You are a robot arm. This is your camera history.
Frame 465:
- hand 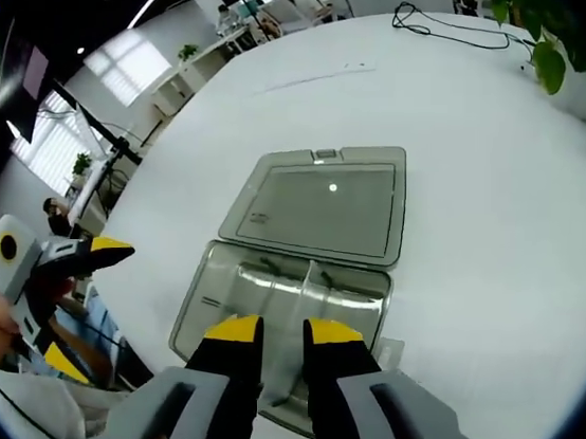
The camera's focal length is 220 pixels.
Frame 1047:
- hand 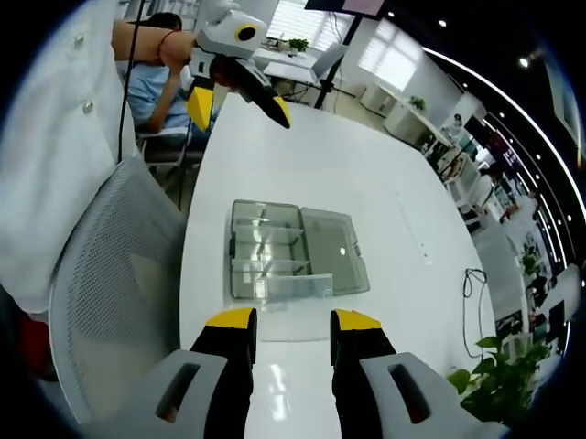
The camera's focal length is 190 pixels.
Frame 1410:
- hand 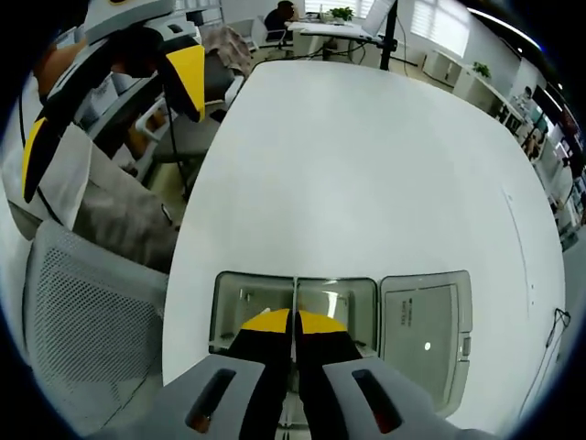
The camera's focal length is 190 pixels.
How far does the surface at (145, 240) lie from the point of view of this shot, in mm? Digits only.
252

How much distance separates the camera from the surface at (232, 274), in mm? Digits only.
129

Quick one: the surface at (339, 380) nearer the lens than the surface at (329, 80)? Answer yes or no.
Yes

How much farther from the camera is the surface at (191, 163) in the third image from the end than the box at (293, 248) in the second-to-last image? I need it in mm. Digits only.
78

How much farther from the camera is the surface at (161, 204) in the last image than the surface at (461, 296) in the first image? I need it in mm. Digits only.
196

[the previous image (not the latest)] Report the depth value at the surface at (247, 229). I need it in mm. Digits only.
334

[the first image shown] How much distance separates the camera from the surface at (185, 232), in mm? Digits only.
304

